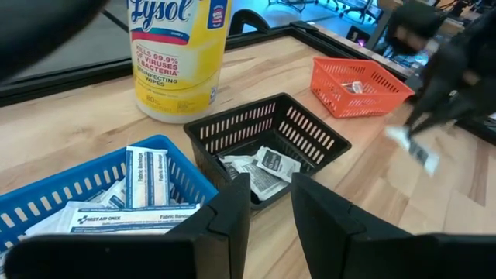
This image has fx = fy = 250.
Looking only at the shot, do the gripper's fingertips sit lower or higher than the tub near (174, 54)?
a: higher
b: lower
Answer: b
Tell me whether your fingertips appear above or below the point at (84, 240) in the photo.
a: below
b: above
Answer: b
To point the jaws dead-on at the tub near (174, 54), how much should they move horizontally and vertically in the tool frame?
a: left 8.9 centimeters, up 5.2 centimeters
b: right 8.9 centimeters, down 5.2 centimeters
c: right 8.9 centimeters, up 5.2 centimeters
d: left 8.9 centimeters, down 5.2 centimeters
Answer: a
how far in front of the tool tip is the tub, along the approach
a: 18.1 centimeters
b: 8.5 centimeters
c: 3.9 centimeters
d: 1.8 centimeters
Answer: a
